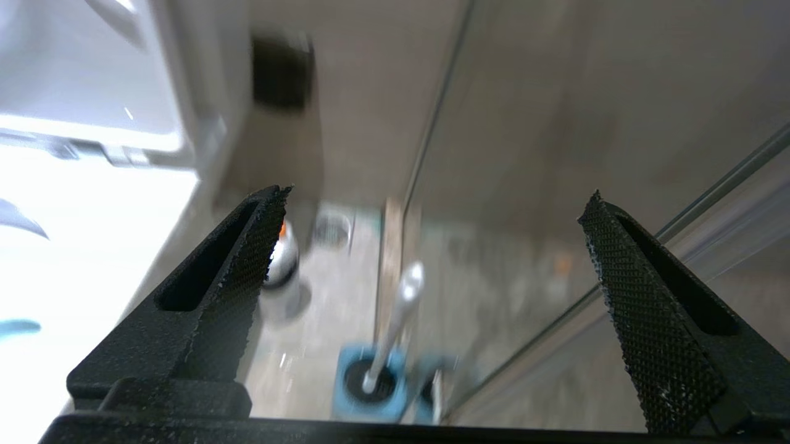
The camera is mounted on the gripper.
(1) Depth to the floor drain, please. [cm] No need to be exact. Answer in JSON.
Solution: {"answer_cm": 95}
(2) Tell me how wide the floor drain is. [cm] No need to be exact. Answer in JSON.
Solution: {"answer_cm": 8}
